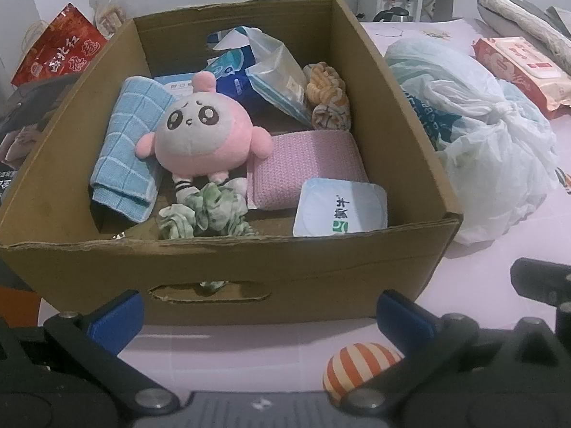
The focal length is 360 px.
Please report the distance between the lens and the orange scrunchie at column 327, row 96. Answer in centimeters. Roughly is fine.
36 cm

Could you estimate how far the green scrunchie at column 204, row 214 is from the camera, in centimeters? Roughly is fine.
28 cm

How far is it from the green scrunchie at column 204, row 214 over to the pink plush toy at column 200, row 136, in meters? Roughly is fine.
0.07 m

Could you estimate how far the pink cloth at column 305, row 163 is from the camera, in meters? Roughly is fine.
0.31 m

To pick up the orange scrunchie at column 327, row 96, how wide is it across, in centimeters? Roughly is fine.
4 cm

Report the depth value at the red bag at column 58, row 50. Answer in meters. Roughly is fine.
1.13 m

